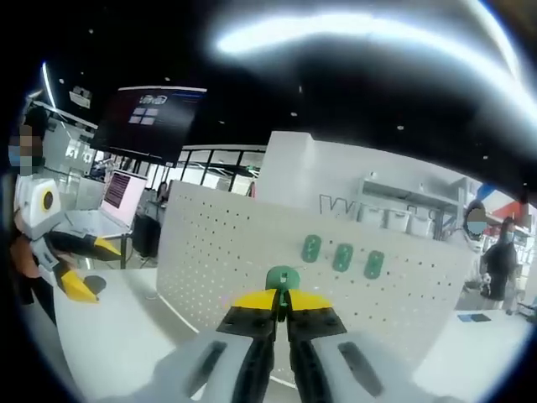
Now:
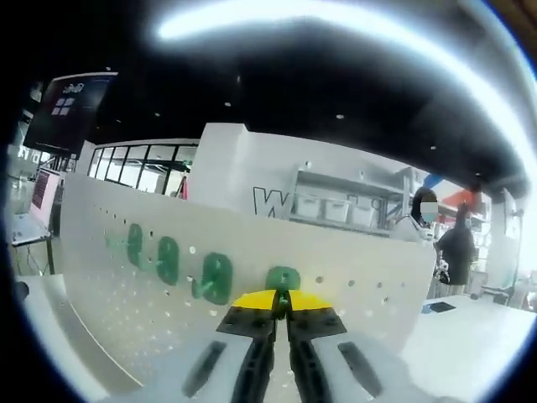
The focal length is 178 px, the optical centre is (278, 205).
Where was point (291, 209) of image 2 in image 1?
[356, 218]
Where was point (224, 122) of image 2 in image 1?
[289, 130]
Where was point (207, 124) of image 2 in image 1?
[273, 132]
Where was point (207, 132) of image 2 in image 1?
[273, 139]
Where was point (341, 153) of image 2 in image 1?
[402, 163]
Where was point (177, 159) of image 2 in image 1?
[241, 164]
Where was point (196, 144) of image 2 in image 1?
[262, 151]
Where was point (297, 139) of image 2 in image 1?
[361, 149]
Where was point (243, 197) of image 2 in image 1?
[310, 204]
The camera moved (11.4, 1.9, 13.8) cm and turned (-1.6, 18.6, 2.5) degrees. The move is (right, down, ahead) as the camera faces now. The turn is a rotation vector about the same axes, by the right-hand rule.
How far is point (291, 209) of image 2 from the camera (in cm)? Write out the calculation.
Same point in image 1: (356, 218)
Lens distortion: too large to triangulate
Depth ~ 204.4 cm
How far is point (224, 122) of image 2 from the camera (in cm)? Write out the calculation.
Same point in image 1: (289, 130)
Lens distortion: too large to triangulate
Depth ~ 268.5 cm
